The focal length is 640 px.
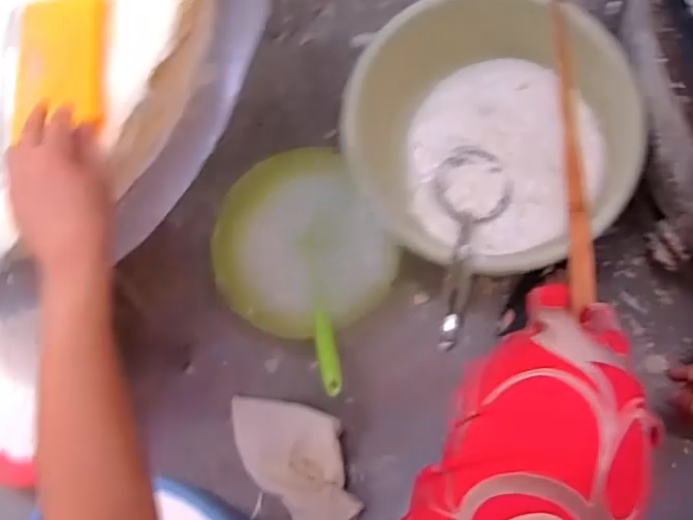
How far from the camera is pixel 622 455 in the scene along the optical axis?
32.8 cm

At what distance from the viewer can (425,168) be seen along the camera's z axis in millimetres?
798

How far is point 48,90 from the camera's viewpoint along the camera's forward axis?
0.500m

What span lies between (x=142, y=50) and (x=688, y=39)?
0.489 metres

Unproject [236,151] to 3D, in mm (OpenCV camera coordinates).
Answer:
(-152, -147, 862)

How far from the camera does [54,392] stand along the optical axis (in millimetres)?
384

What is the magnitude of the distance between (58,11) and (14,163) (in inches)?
7.62

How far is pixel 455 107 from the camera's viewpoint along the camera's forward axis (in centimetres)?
80.9

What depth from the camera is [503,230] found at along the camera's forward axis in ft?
2.572

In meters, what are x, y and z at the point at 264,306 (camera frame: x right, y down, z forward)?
(-0.096, 0.057, 0.750)

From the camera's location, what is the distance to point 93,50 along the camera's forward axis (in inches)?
19.55

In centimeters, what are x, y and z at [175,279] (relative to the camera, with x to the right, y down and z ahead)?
(-22.5, 3.0, 82.7)

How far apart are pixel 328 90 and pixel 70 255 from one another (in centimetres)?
55.3

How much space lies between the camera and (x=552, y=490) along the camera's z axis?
0.334 m

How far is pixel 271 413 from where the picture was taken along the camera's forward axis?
79.9cm

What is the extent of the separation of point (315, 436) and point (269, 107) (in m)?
0.447

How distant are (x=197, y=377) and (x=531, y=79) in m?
0.591
